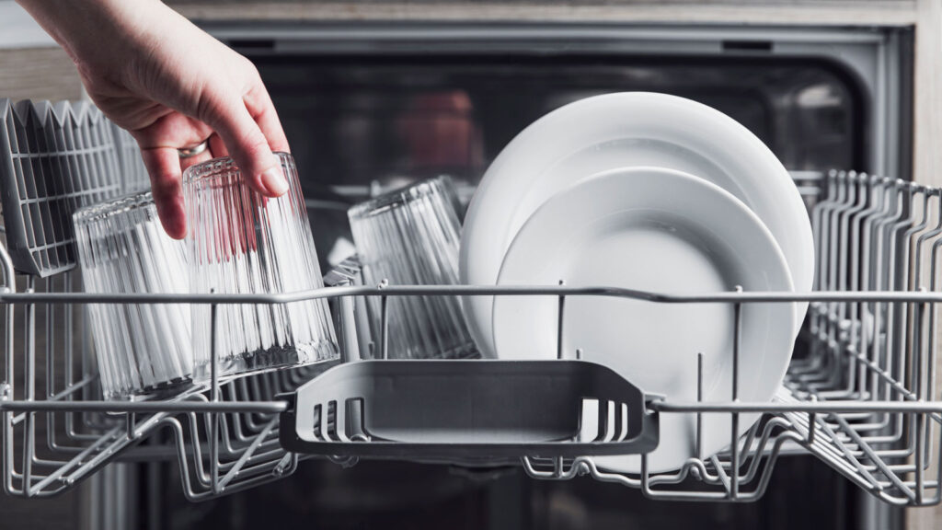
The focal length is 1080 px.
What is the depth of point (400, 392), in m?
0.515
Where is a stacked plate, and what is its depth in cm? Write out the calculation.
Pixel: (642, 239)
Edge pixels: (501, 155), (789, 355)
Size in pixels = √((789 - 501)² + (355 - 155)²) = 351 px
Physical size ≈ 18.9 cm
Depth = focal length · physical size / size in pixels = 1080 · 18.9 / 351 = 58.2 cm
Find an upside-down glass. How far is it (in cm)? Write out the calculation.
Pixel: (253, 266)
Edge pixels: (225, 158), (276, 366)
Size in pixels = √((276 - 225)² + (366 - 158)²) = 214 px
Physical size ≈ 11.1 cm
Depth = focal length · physical size / size in pixels = 1080 · 11.1 / 214 = 56.0 cm
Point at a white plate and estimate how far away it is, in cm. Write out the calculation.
Pixel: (626, 146)
Edge pixels: (473, 200), (775, 160)
Size in pixels = √((775 - 473)² + (200 - 160)²) = 305 px
Physical size ≈ 18.0 cm
Depth = focal length · physical size / size in pixels = 1080 · 18.0 / 305 = 63.7 cm
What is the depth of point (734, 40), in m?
0.777
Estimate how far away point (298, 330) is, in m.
0.558
